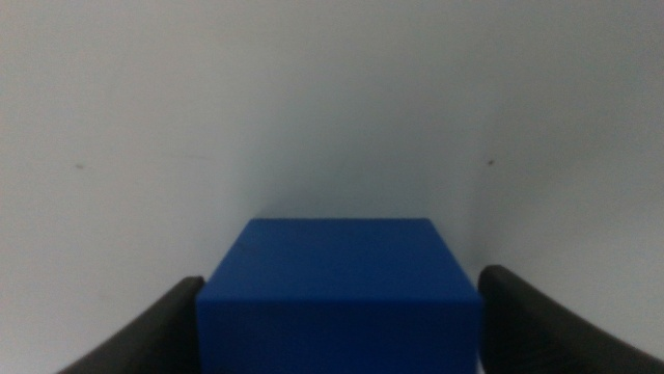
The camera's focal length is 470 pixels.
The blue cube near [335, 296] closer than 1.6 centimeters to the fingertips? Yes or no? No.
